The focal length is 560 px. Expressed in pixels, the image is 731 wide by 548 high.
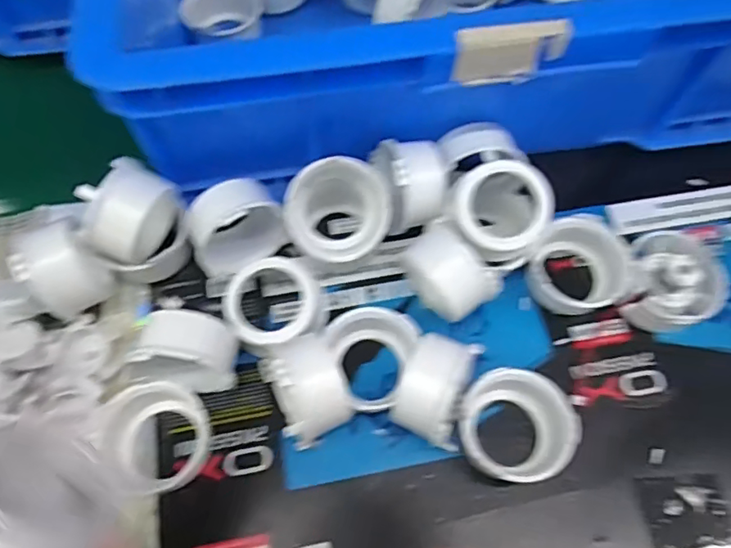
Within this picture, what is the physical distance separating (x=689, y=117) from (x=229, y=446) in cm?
33.7

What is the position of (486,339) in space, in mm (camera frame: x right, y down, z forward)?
(70, 38, 321)

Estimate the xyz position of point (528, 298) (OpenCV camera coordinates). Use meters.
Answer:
(0.096, 0.014, 0.327)

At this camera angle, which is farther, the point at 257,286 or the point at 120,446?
the point at 257,286

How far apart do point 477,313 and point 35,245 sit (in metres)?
0.24

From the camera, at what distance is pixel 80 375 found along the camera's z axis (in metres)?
0.30

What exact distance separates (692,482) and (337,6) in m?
0.39

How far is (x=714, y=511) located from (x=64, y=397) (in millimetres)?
332

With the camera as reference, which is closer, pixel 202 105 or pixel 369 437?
pixel 202 105

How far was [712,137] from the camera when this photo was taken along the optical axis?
0.37 m

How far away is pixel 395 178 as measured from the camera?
0.971 ft

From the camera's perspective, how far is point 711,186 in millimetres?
361

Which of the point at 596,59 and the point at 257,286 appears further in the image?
the point at 257,286

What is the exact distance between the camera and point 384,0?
36.5 centimetres

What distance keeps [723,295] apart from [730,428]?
73 millimetres

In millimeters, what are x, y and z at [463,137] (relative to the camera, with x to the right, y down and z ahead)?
(57, -79, 322)

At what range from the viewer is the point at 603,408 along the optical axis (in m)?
0.30

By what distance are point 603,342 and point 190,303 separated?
238 millimetres

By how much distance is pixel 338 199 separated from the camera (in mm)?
337

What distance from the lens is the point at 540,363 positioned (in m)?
0.31

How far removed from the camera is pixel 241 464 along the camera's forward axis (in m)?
0.29
